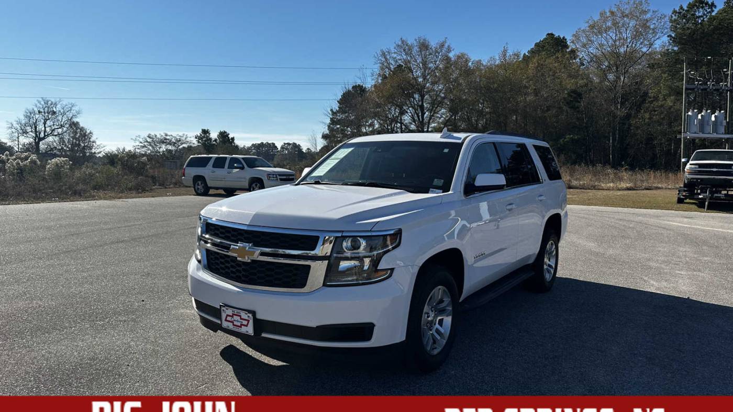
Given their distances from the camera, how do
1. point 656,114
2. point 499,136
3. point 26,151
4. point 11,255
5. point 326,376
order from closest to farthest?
point 326,376 → point 499,136 → point 11,255 → point 656,114 → point 26,151

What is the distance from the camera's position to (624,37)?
4669 cm

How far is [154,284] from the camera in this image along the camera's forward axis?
6422mm

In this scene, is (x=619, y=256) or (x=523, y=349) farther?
(x=619, y=256)

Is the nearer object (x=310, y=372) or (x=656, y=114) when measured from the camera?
(x=310, y=372)

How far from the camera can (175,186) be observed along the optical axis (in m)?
29.7

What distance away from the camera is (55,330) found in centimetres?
462

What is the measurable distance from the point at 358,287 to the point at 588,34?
5239 cm

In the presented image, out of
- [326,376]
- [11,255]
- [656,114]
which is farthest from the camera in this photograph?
[656,114]

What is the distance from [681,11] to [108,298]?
5670 cm

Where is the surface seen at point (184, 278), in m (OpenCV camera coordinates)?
(-2.50, 1.00, 6.76)

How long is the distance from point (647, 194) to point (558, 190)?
2118cm

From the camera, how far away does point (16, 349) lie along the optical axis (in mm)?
4148

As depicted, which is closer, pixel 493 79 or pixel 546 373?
pixel 546 373

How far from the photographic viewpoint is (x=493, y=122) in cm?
5044

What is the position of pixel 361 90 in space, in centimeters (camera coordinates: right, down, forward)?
(-60, -1268, 5381)

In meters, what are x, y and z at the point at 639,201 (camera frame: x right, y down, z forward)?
(11.51, -0.19, 20.75)

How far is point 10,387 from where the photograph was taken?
11.4 feet

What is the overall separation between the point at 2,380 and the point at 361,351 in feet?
8.63

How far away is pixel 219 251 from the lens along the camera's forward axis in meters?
3.63

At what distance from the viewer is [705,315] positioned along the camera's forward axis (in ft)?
17.5

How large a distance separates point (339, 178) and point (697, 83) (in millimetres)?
33599

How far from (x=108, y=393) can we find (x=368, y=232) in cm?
211
